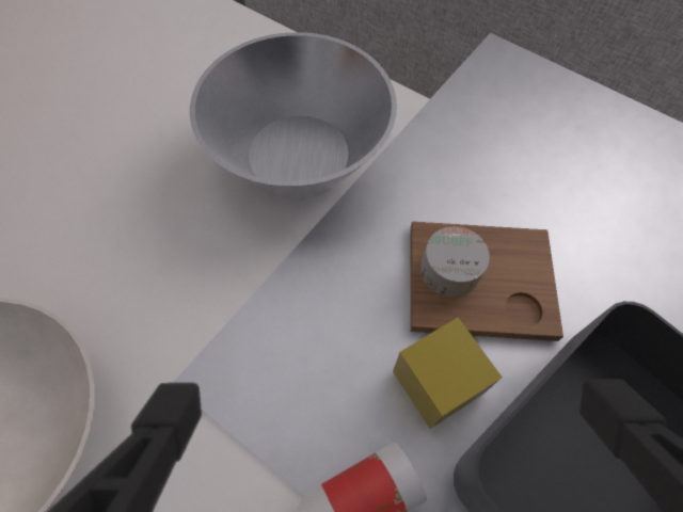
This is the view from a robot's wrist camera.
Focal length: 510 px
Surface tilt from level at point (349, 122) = 62 deg
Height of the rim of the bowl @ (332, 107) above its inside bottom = 6.7 centimeters
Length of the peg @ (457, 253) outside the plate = 3.1 centimeters
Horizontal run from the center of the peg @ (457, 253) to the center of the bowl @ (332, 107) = 18.3 centimeters
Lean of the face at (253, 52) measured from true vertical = 27 deg
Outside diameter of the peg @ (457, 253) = 5.0 centimeters
